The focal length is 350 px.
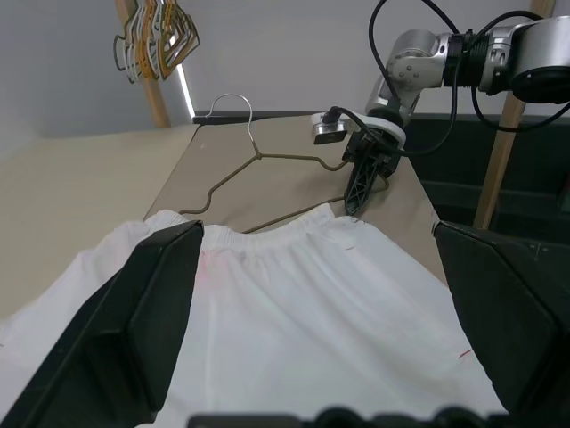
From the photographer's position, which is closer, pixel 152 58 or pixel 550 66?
pixel 550 66

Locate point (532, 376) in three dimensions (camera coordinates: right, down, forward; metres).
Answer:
(0.047, 0.031, 0.065)

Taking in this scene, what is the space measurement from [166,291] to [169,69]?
2.232ft

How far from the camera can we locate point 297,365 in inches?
10.88

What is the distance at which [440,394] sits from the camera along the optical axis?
0.807 ft

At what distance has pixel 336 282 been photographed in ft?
1.11

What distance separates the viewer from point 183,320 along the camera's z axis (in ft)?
0.28

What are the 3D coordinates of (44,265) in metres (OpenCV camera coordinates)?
(-0.301, 0.065, 0.438)

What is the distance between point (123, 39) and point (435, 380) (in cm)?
73.4

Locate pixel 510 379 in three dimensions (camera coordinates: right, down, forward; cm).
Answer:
(4.6, 3.4, 7.1)

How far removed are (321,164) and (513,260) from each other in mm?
488

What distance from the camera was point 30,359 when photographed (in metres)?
0.32

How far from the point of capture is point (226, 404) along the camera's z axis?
258 mm

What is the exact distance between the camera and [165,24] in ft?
2.19

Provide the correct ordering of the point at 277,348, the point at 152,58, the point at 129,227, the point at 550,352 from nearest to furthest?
1. the point at 550,352
2. the point at 277,348
3. the point at 129,227
4. the point at 152,58

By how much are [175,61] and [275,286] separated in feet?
1.86

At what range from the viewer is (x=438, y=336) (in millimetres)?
277

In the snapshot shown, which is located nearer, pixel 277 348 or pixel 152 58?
pixel 277 348

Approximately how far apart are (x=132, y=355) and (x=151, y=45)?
701 mm

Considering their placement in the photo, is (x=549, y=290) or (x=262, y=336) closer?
(x=549, y=290)

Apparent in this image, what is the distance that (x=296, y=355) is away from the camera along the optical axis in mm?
283

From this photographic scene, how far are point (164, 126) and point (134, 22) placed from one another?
217mm

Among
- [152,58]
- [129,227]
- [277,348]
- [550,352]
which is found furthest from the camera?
[152,58]
